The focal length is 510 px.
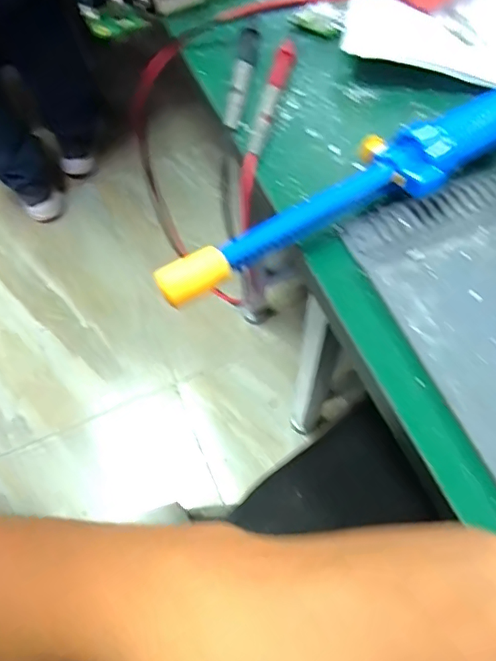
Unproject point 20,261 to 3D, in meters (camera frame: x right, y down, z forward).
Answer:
(-0.557, -0.168, 1.257)

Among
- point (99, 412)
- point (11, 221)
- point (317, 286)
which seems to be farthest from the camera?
point (11, 221)

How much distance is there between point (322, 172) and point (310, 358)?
1.464ft

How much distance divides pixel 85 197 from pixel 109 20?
3.243 feet

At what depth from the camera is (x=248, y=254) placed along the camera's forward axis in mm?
257

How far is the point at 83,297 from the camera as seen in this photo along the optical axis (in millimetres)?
1195

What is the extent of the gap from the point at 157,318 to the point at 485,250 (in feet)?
3.04

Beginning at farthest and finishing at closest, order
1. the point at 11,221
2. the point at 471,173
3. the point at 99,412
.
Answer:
the point at 11,221, the point at 99,412, the point at 471,173

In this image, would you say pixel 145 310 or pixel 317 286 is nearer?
pixel 317 286

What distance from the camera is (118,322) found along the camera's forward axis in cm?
115.5

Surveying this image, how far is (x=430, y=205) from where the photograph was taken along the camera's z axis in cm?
28.6

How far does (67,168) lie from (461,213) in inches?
48.38

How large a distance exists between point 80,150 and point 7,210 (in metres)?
0.24

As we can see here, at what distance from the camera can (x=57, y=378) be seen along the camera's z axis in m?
1.08

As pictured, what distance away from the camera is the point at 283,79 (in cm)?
33.9

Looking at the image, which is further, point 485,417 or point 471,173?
point 471,173

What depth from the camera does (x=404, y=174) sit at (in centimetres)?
27.0

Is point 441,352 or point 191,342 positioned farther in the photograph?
point 191,342

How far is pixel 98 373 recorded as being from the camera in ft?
3.66

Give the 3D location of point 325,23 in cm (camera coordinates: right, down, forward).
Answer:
(5.5, -21.9, 36.6)

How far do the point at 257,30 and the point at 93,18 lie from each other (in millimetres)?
122

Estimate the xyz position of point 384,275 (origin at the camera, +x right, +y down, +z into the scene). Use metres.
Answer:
(0.071, -0.029, 0.267)

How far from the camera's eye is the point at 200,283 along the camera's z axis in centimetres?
25.1
